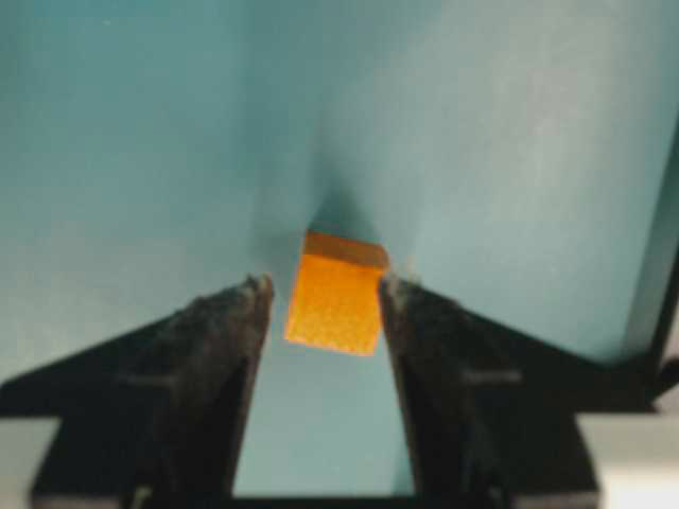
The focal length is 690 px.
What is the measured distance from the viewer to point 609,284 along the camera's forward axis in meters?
0.206

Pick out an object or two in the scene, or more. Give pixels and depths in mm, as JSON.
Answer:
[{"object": "tiny orange block", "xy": [334, 302], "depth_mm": 177}]

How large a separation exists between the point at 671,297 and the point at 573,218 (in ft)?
0.123

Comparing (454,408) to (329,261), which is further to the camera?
(329,261)

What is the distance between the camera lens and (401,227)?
201mm

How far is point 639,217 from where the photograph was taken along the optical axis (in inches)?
7.90

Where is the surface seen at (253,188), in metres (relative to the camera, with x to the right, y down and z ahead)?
(-0.023, -0.022, 0.196)

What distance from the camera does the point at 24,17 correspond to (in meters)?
0.178

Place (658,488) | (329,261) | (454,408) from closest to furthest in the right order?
1. (658,488)
2. (454,408)
3. (329,261)

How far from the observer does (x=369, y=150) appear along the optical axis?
19.4 cm

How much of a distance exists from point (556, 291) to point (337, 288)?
0.072 m

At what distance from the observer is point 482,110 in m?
0.192

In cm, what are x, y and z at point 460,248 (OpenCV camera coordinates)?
(3.7, -0.5, 20.3)

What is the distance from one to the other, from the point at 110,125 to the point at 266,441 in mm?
107

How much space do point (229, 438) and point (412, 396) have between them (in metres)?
0.036

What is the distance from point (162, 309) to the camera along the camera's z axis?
8.05 inches

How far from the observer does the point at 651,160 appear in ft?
0.644

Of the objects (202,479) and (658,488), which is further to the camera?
(202,479)
